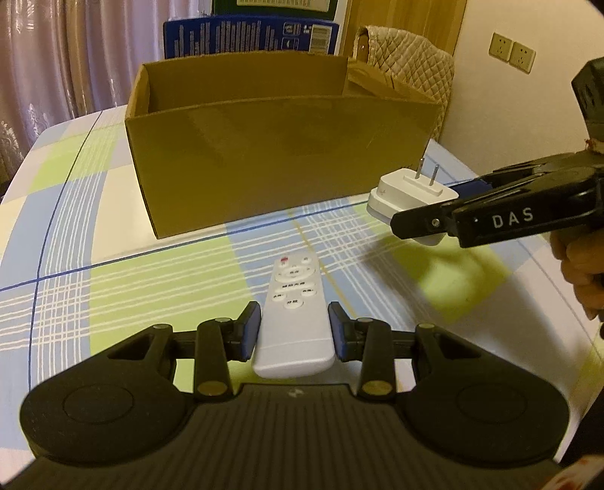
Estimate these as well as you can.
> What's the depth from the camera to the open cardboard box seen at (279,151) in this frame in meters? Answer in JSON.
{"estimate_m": 0.24}
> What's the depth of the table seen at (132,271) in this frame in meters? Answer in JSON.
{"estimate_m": 0.23}
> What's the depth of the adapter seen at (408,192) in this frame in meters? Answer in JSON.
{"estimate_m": 0.18}
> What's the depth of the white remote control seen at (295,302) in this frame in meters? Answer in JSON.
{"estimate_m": 0.15}
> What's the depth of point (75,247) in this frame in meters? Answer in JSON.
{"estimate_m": 0.23}
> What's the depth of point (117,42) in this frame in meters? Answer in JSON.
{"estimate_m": 0.85}
